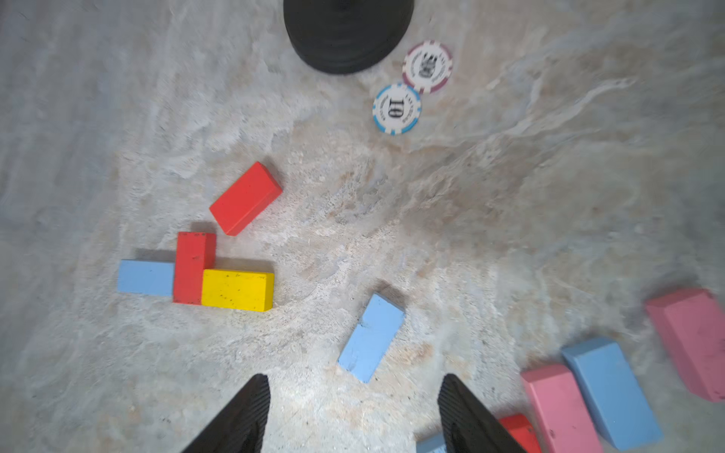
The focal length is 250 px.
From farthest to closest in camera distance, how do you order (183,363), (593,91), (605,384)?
(183,363) > (593,91) > (605,384)

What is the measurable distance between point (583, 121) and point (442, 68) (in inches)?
4.40

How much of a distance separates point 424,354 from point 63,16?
1.673 ft

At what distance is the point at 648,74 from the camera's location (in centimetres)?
18.4

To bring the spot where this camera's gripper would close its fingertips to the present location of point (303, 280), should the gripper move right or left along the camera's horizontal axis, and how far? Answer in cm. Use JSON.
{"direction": "left", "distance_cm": 4.3}

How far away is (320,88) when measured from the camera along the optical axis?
0.750ft

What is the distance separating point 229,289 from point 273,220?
0.219ft

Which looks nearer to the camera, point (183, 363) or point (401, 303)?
point (401, 303)

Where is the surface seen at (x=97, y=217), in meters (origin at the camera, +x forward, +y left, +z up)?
(0.268, 0.267, 0.021)

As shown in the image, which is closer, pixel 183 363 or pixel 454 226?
pixel 454 226

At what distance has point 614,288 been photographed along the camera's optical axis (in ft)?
0.596

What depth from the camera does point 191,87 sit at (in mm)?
254

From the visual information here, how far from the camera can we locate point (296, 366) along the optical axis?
0.724ft

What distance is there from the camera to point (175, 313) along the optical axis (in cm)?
24.5

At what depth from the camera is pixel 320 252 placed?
222mm

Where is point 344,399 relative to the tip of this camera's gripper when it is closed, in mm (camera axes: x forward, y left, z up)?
(117, 7, -74)

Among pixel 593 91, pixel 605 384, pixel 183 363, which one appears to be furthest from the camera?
pixel 183 363

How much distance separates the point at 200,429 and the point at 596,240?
1.183ft

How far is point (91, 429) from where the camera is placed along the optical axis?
255 mm

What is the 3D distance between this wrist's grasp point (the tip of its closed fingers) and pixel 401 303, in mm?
119

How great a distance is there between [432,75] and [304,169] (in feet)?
0.424

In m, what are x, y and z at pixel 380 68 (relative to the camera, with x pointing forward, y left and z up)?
(0.220, -0.025, 0.137)

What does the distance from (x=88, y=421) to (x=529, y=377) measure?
0.408 meters

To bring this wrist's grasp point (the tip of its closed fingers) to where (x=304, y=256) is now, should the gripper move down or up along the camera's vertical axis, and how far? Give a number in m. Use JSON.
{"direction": "up", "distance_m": 0.036}

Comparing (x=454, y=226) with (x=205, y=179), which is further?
(x=205, y=179)

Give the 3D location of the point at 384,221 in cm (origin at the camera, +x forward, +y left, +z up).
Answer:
(21.3, -2.7, 1.3)

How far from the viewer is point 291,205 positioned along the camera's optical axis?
0.229 meters
